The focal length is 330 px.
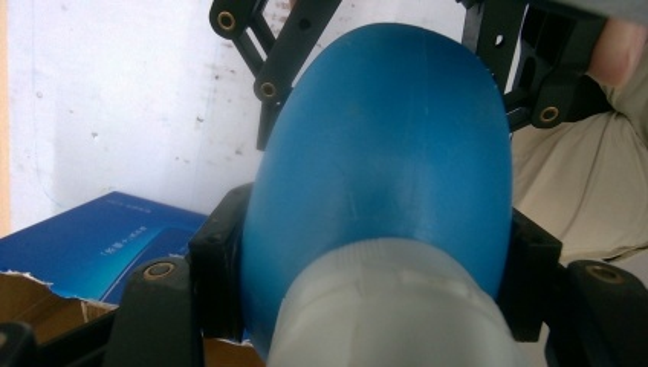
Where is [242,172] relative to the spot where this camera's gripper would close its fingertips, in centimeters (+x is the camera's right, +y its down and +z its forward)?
(-9.7, -2.0, 24.0)

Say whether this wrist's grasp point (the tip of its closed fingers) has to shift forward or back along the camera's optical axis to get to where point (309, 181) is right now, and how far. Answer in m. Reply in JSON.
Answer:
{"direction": "back", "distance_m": 0.044}

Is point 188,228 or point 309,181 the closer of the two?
point 309,181

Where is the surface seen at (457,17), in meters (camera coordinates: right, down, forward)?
(0.121, -0.151, 0.298)

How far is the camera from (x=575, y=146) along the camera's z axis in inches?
18.72

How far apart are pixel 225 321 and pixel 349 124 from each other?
55mm

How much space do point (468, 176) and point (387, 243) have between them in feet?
0.08

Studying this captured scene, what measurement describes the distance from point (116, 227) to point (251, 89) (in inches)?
7.04

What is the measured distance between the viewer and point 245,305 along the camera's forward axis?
3.12 inches

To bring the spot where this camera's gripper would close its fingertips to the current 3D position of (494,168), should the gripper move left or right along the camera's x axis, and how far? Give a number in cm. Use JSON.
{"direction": "right", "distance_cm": 2.8}

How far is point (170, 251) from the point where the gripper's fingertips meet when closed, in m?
0.23

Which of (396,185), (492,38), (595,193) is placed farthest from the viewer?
(595,193)

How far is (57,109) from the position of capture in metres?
0.34

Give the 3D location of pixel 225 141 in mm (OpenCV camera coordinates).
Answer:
(-103, -44, 345)

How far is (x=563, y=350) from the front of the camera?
0.07 metres

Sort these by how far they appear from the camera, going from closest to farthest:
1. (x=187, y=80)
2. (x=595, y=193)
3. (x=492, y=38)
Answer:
1. (x=492, y=38)
2. (x=187, y=80)
3. (x=595, y=193)

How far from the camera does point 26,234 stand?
10.21 inches

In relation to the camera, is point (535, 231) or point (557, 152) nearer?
point (535, 231)

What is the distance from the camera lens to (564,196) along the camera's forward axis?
1.533ft

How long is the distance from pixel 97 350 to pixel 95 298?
18.7 centimetres

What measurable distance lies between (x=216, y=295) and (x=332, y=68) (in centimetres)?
5.9

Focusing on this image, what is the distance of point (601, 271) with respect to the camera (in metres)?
0.07

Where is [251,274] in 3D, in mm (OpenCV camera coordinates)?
(-17, 21, 76)

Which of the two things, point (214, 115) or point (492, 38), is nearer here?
point (492, 38)

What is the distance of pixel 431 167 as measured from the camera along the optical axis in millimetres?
67

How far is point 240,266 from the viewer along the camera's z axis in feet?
0.26

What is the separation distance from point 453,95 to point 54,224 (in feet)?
1.11
